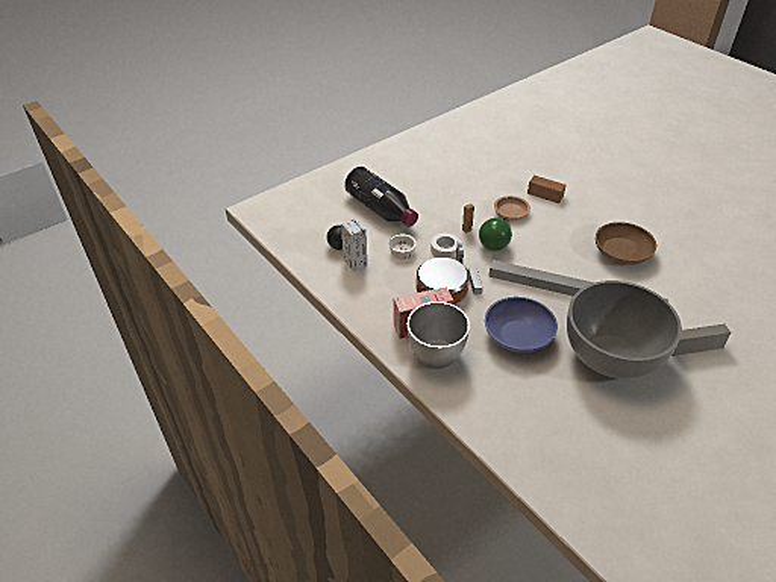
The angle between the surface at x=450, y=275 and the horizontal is 0°.
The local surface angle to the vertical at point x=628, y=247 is 89°.
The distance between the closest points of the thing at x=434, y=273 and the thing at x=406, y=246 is 4.6 centimeters.
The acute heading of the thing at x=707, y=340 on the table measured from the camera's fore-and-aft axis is 80°.
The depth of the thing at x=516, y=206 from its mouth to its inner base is 1.1 centimeters.
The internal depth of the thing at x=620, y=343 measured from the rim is 7.7 centimeters.
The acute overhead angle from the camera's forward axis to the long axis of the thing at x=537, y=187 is 60°.
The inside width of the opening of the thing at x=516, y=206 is 5.6 centimeters.
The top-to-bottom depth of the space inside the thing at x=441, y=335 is 6.4 centimeters.
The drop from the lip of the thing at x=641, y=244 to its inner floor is 2.1 centimeters.
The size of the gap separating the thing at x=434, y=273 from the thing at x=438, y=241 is 2.8 centimeters.
